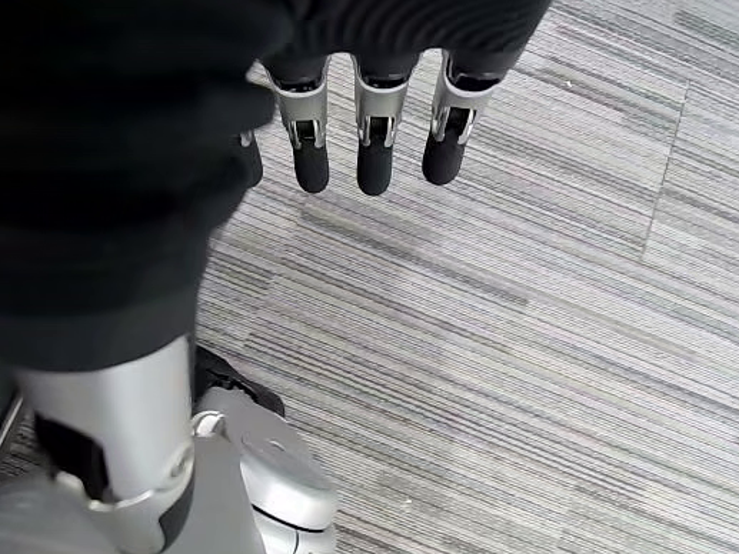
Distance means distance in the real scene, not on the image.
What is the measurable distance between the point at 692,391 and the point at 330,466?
1.523 feet

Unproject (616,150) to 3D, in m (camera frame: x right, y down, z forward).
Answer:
(0.339, -0.174, 0.646)

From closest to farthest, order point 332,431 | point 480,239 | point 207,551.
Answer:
point 207,551 → point 332,431 → point 480,239

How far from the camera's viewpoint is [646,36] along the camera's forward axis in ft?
2.252

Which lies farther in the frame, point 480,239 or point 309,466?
point 480,239

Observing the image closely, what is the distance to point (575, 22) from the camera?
26.78 inches

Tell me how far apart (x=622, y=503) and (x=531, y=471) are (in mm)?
116

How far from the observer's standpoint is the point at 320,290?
0.562 meters

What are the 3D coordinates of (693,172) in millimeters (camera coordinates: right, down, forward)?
(445, -144, 650)

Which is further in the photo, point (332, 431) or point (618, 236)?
point (618, 236)

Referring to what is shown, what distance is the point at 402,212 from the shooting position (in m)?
0.595

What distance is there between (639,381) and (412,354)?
290 mm

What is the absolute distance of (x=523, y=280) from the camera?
1.950 feet

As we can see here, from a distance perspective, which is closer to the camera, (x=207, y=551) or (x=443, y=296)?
(x=207, y=551)

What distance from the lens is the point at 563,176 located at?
2.069 ft

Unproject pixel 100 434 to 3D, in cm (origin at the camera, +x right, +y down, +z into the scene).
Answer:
(-3.9, 2.3, 6.3)

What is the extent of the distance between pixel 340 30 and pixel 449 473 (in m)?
0.536

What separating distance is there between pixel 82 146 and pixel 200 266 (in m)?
0.021

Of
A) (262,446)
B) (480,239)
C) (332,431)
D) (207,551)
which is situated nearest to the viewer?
(207,551)

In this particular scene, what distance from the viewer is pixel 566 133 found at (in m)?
0.644

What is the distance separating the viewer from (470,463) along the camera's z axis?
0.541 m

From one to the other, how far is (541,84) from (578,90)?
0.053 metres

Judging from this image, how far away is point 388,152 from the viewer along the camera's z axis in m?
0.193
